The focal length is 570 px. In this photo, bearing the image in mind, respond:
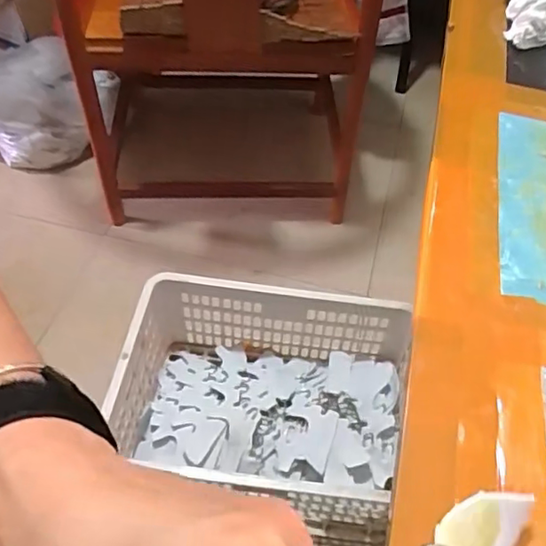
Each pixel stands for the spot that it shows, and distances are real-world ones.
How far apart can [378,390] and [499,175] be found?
634 millimetres

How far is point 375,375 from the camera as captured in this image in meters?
0.963

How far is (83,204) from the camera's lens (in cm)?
135.5

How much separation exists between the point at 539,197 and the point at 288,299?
1.904ft

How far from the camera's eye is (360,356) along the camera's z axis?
1.003 meters

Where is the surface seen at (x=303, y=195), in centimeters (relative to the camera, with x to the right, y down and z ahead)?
(6.7, -16.9, 124.9)

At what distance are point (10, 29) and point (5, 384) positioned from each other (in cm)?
168.8

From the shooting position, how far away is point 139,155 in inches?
69.21

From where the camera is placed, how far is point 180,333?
1048 millimetres

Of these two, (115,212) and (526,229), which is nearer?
(526,229)

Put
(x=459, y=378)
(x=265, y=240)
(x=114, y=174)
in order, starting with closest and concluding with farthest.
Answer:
1. (x=459, y=378)
2. (x=114, y=174)
3. (x=265, y=240)

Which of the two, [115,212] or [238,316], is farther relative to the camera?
[115,212]

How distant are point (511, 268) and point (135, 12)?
2.547 feet

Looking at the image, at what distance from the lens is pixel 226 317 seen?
989 millimetres

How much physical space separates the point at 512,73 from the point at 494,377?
0.917 ft

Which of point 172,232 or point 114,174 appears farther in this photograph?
point 172,232

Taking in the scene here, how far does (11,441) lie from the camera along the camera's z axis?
0.205m

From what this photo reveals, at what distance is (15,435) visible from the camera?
0.681 ft

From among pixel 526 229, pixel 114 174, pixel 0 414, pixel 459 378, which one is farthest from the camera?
pixel 114 174

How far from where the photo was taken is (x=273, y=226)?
1.307 m

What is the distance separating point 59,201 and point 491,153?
1.176 metres

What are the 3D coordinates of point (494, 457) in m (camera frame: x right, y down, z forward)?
(0.101, 0.085, 0.263)

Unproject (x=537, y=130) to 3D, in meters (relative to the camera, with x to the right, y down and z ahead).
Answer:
(0.194, -0.104, 0.407)
